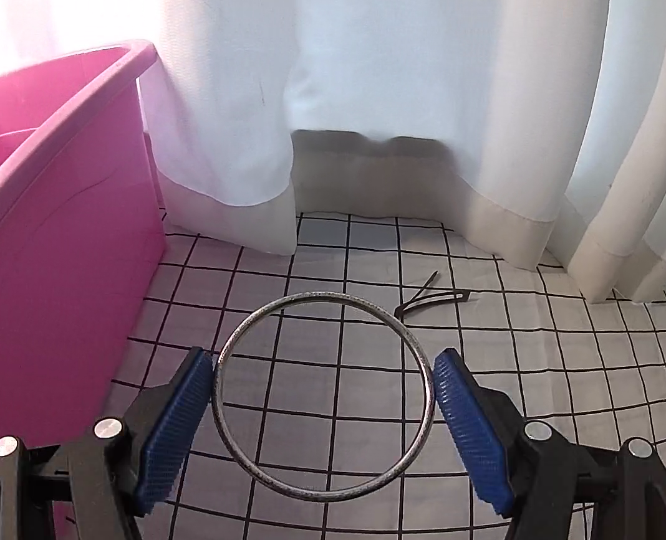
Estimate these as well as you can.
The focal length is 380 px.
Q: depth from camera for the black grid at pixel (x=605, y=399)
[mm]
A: 248
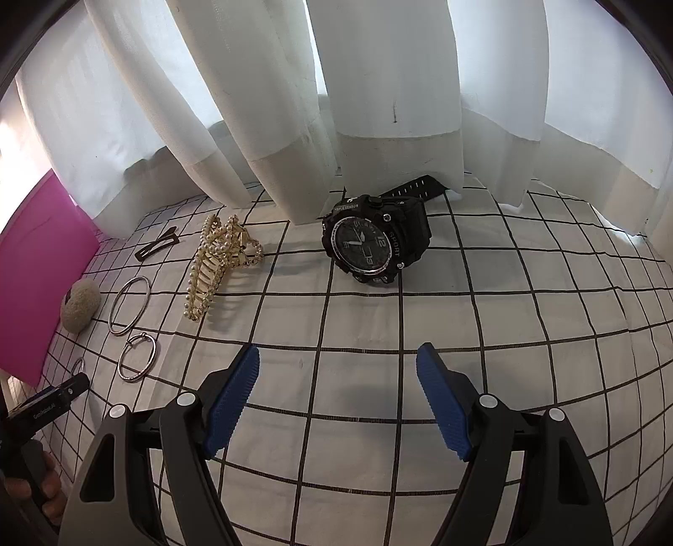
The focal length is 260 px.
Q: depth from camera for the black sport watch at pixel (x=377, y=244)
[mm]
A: 145
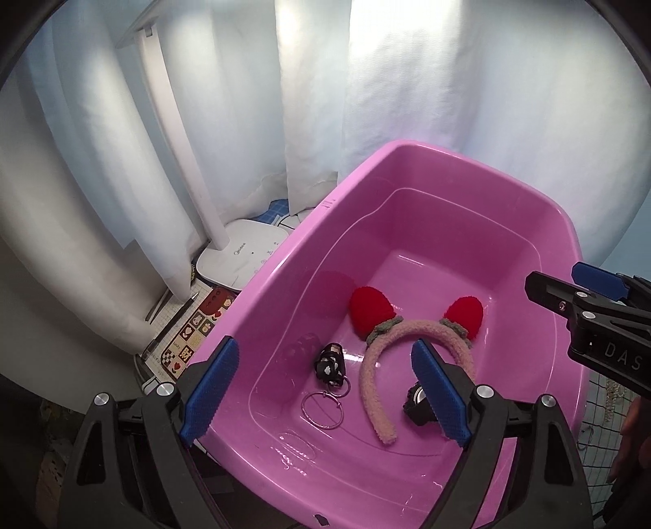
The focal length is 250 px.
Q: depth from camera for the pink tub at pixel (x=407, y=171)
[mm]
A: 285
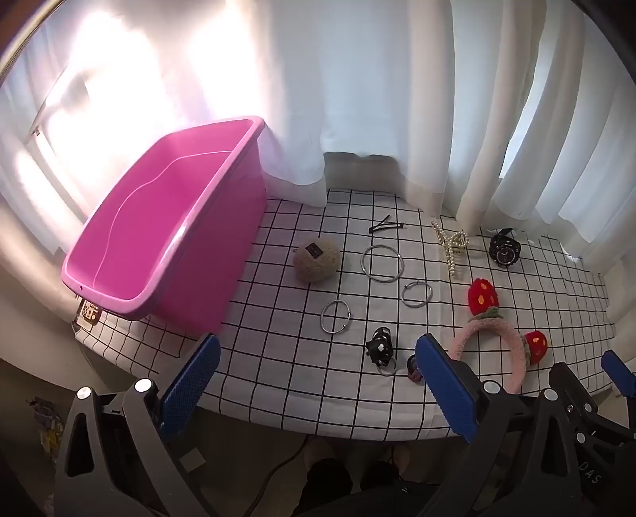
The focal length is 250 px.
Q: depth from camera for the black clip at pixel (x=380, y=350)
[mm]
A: 292
